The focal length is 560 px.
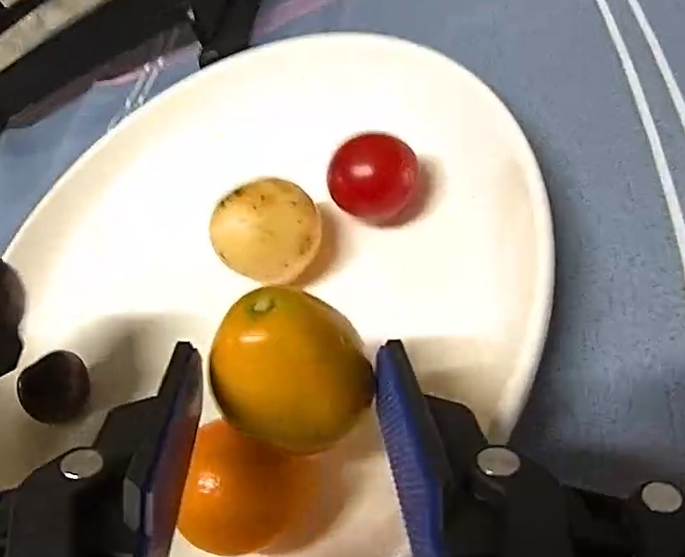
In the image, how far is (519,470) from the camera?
82 mm

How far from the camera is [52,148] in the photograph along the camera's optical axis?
0.375m

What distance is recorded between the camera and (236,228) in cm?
17.8

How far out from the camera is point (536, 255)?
0.132 m

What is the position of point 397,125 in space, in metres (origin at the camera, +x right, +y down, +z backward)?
(0.021, -0.057, -0.202)

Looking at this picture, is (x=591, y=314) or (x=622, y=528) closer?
(x=622, y=528)

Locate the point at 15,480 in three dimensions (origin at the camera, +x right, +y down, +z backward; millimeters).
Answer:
(-131, 87, -191)

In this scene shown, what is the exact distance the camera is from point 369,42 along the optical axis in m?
0.210

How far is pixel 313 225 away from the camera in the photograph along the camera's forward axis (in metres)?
0.184

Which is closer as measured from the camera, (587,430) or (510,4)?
(587,430)

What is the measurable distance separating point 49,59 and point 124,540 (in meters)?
0.423

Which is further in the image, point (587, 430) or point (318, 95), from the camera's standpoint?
point (318, 95)

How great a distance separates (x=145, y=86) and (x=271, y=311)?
30.8 cm

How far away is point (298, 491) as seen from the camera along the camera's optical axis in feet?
0.459

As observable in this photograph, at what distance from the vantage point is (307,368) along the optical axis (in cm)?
12.1

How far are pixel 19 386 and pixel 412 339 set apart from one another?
153 mm

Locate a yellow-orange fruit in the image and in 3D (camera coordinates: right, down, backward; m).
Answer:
(292, 387), at (-0.011, 0.024, -0.120)

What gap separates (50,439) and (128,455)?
0.513 feet
